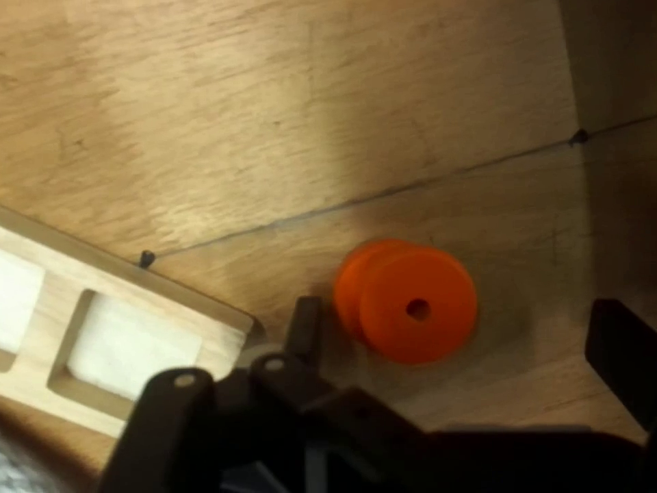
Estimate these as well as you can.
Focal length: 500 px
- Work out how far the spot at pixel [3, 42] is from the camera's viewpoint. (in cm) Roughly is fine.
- 15 centimetres
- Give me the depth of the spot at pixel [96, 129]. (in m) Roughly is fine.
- 0.16 metres
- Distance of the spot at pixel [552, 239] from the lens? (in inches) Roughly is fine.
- 6 inches
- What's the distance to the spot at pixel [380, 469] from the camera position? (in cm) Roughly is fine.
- 8 centimetres
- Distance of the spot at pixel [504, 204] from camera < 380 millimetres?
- yep
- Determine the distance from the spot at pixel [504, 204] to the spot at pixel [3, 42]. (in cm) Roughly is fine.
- 16 centimetres
